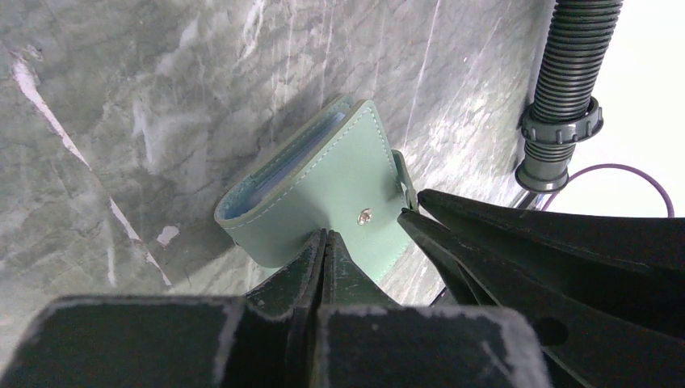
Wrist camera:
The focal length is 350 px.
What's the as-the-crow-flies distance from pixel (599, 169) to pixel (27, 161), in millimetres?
771 millimetres

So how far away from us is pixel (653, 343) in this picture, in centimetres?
8 centimetres

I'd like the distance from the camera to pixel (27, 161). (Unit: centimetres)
9 centimetres

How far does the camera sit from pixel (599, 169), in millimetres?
627 millimetres

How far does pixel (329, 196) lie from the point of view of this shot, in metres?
0.14 metres

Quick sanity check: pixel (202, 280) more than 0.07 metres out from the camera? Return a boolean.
true

